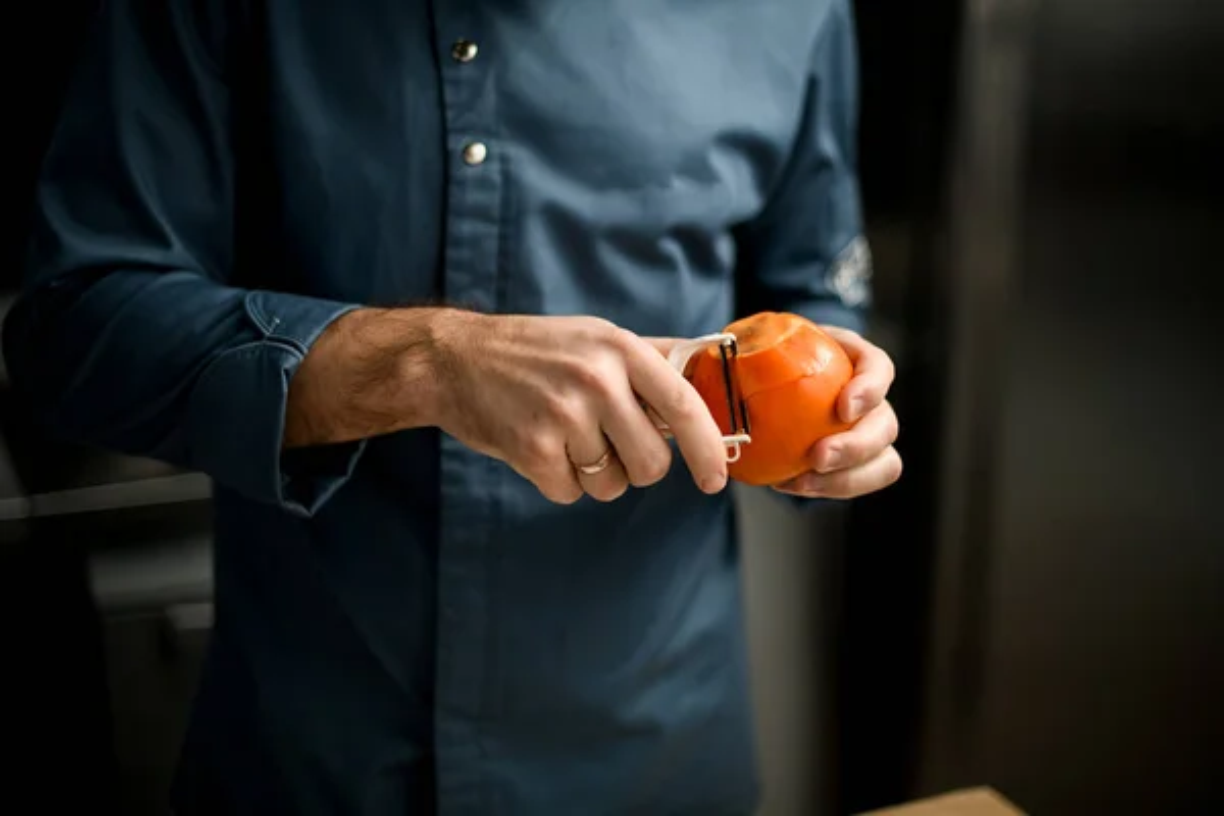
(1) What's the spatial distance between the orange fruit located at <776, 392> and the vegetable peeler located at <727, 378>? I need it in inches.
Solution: 0.9 inches
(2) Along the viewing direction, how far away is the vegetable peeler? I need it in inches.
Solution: 35.2 inches
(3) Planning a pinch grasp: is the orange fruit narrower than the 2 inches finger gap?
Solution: No
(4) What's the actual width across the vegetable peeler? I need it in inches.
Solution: 2.3 inches
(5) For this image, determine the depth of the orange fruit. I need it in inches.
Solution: 35.2 inches
